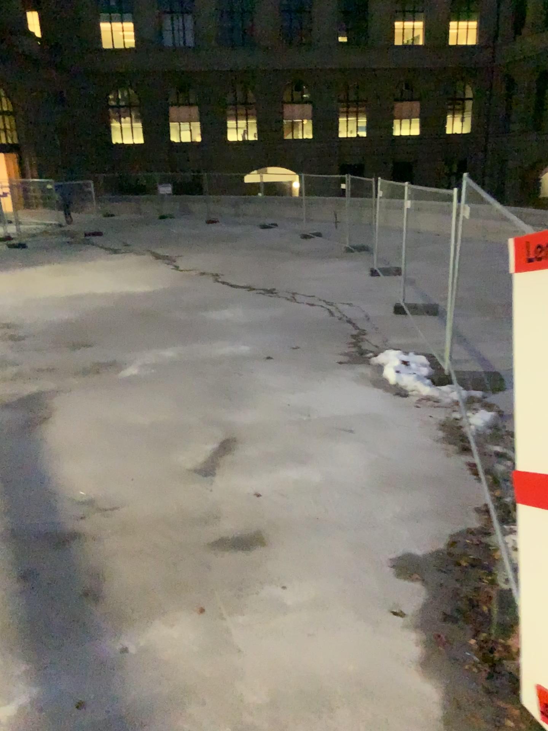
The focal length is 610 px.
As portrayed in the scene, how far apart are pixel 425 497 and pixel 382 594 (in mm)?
1087

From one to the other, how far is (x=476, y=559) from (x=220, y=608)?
160cm

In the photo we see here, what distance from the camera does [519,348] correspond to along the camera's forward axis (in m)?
2.64

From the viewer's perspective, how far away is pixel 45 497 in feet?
14.8

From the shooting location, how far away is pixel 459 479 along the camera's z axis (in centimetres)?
461

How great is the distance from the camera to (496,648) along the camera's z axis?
121 inches

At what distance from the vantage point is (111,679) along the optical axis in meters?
2.97

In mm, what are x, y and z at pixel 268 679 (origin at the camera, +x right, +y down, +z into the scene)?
(-22, 1569, 2963)

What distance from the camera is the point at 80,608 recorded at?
343 centimetres

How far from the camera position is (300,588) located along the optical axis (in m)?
3.56

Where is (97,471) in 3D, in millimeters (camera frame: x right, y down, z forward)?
(-1410, 912, 4879)

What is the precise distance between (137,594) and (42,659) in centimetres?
60

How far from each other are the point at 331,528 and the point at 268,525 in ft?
1.40

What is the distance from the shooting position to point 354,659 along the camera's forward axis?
305 centimetres

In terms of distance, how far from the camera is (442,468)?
4766mm

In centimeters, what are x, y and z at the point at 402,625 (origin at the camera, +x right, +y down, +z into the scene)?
(69, 143, 326)
